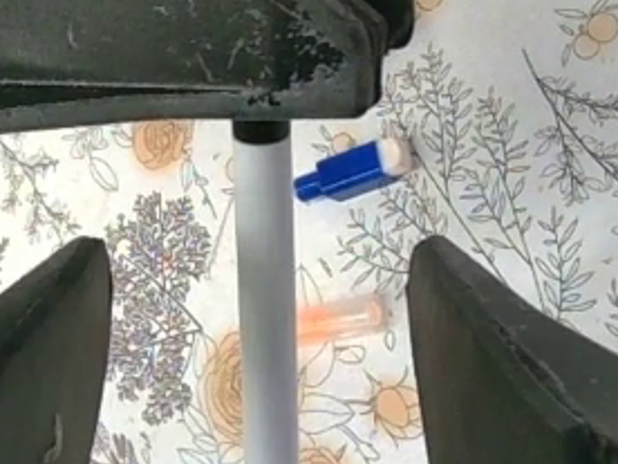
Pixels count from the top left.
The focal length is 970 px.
Input: If I'm looking through this camera, how far away is the surface at (77,45)? (Unit: inches) Just the number.
Output: 5.2
Input: If I'm looking through this camera, how far away is the white barrel @ (265,330)? (Unit: inches) Just the number.
Output: 6.2
Input: If I'm looking through this camera, how far away is the surface at (323,314)? (Unit: inches) Just the number.
Output: 13.0
